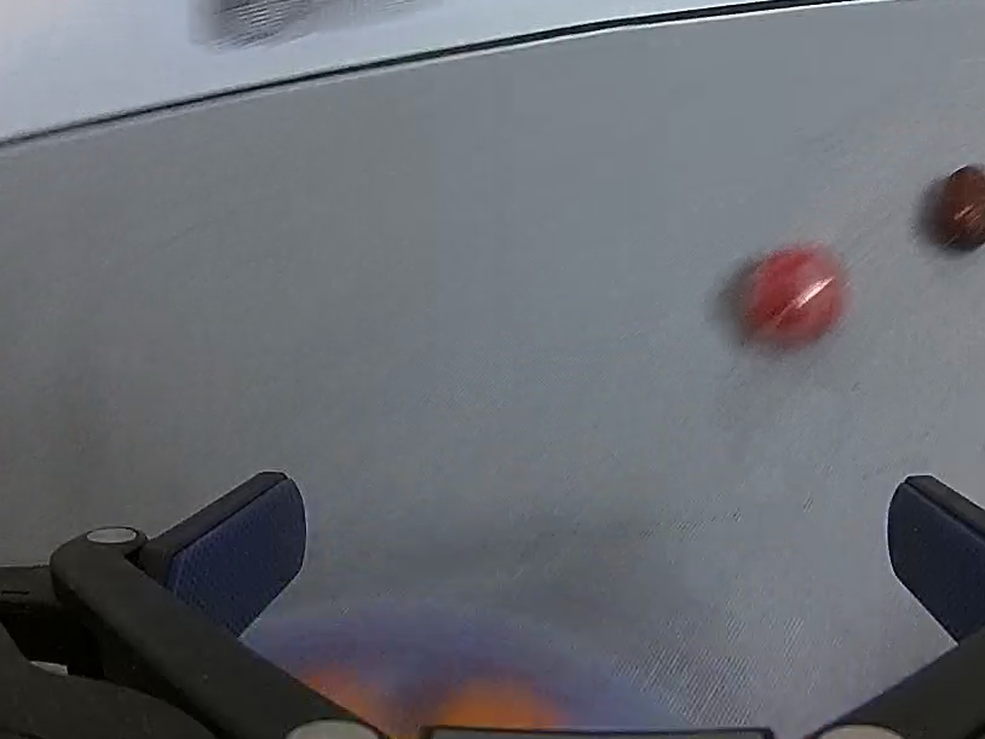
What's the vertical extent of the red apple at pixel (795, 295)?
19 mm.
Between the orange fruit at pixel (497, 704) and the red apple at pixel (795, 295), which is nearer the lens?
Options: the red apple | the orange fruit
the orange fruit
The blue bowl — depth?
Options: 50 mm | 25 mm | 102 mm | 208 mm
208 mm
